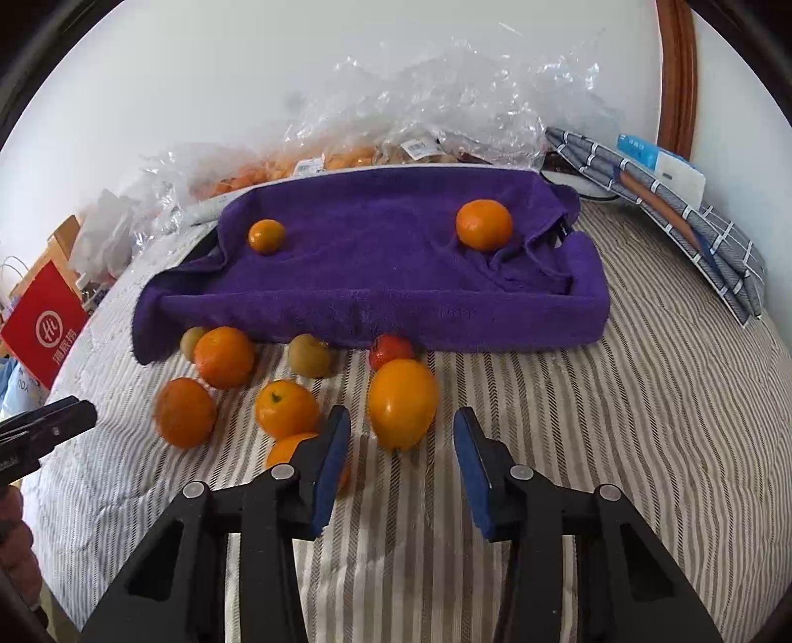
(1) Do you know how wide the oval orange fruit is?
Solution: The oval orange fruit has a width of 31 millimetres.
(2) How far does the striped bed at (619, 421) lie from the point of view of this shot?
Solution: From the lens, the striped bed is about 127 millimetres away.
